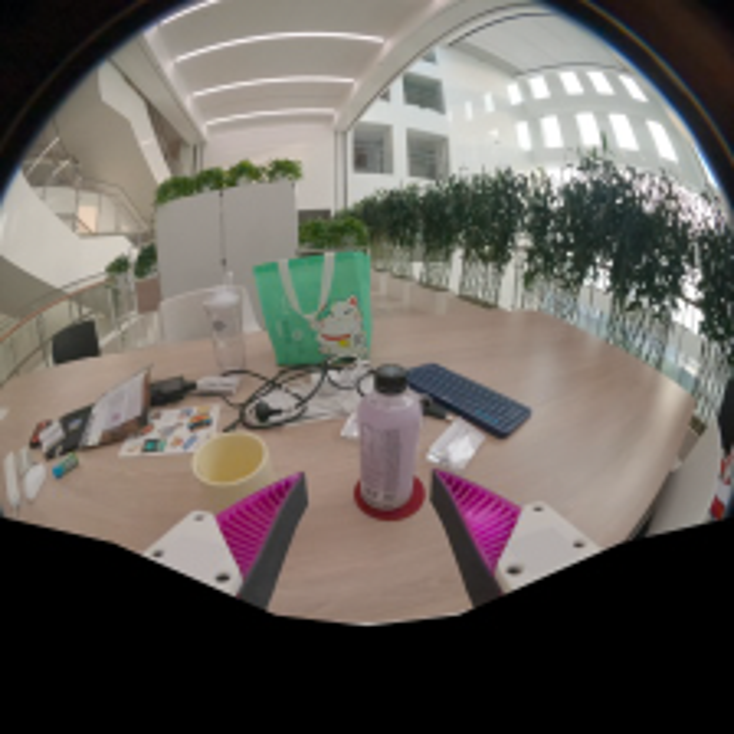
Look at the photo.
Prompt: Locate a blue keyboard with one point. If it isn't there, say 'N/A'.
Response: [470, 398]

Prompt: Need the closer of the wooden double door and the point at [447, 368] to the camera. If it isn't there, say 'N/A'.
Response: N/A

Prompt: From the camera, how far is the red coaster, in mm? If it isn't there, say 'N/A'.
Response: 307

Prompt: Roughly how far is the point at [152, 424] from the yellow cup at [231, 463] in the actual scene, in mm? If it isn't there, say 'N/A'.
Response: 285

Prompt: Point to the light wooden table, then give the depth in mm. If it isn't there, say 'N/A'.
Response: [575, 411], 481 millimeters

